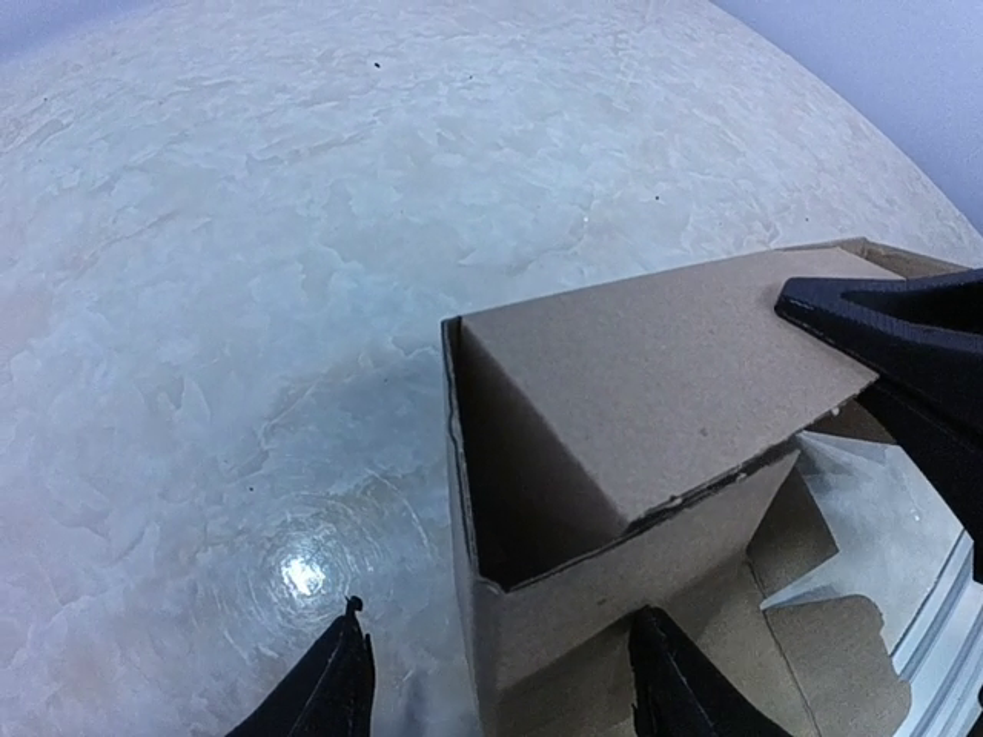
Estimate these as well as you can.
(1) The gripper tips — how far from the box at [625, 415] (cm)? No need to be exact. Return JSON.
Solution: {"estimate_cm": 5}
